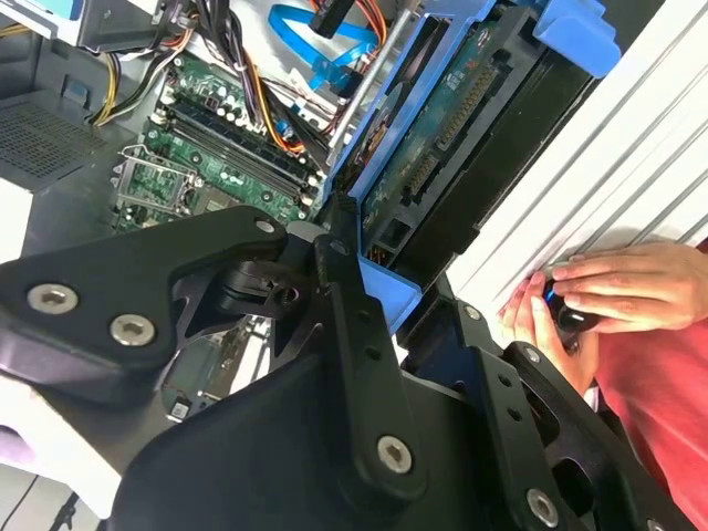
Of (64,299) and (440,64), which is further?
(440,64)

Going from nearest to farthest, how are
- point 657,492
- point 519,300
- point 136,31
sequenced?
point 657,492 < point 136,31 < point 519,300

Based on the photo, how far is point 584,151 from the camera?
16.28 inches

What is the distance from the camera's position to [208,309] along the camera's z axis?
101 mm

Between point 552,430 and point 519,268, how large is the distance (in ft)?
1.33

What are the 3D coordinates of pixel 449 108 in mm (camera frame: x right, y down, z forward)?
(26, -41, 116)

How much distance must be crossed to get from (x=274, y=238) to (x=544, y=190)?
0.40 metres

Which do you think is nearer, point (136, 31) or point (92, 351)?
point (92, 351)

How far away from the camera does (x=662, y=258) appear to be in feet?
1.36

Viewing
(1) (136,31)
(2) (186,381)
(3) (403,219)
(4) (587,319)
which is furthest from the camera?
(4) (587,319)

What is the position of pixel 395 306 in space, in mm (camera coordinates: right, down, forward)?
(12, 12, 125)

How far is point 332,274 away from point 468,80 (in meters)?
0.06

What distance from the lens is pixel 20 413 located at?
0.06m

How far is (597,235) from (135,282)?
0.48m

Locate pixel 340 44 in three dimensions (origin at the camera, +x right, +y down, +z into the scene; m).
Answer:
(-0.010, -0.189, 0.377)

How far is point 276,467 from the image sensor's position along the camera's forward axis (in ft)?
0.20

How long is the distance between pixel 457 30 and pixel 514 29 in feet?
0.10

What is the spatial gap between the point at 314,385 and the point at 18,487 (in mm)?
1726

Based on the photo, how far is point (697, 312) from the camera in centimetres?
41.1

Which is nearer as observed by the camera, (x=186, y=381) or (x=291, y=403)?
(x=291, y=403)

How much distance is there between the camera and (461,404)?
8.9cm

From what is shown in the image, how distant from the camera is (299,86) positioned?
0.34 m

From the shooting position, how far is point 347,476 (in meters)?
0.06
